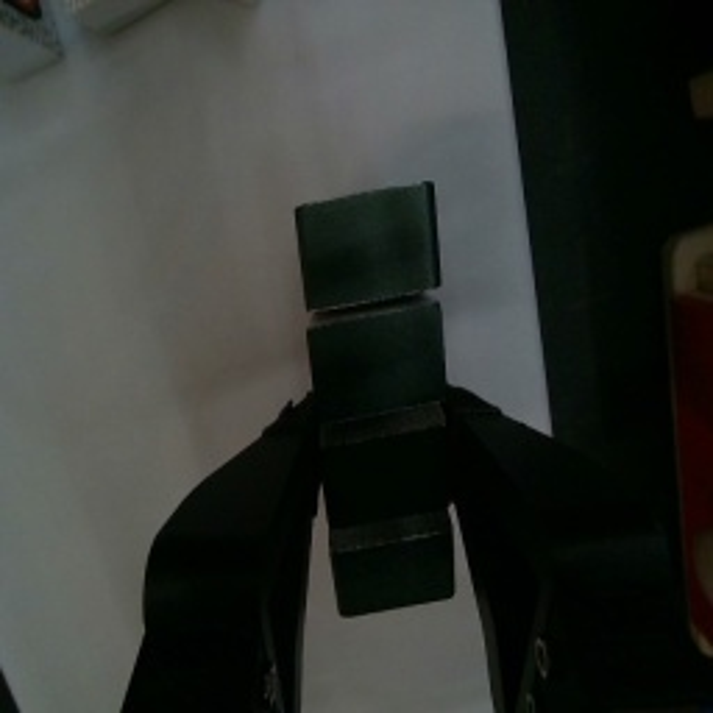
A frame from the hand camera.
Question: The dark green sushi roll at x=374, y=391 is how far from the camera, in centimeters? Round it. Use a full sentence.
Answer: The estimated depth of the dark green sushi roll at x=374, y=391 from the camera is 11 centimeters.

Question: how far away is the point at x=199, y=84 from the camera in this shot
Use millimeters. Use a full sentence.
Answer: The point at x=199, y=84 sits 148 millimeters from the camera.

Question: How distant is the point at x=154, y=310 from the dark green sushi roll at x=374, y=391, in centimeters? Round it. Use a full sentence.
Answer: As the crow flies, the dark green sushi roll at x=374, y=391 to the point at x=154, y=310 is 10 centimeters.

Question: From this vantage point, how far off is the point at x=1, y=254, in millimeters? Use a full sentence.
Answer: The camera sees the point at x=1, y=254 at a depth of 158 millimeters.

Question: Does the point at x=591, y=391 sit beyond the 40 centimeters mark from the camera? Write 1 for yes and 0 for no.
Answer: 1

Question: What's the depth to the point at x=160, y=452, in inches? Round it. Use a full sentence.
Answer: The point at x=160, y=452 is at a depth of 7 inches.

